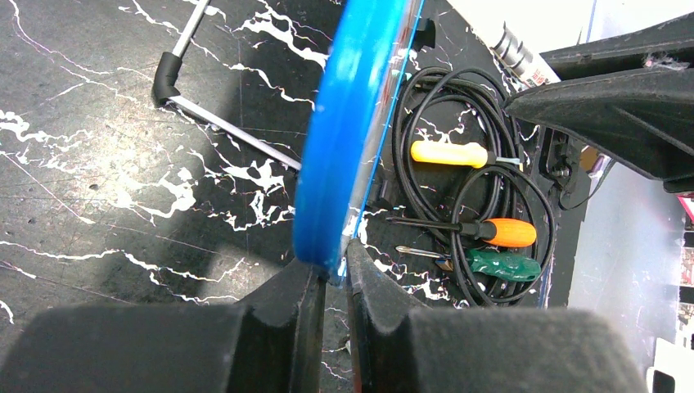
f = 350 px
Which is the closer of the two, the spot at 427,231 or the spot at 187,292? the spot at 187,292
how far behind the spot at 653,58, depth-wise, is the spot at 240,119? 0.100 m
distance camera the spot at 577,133 0.156 m
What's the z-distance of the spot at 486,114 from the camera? 0.352 m
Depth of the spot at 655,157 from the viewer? 0.153 m
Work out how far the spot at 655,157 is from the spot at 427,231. 0.171 m
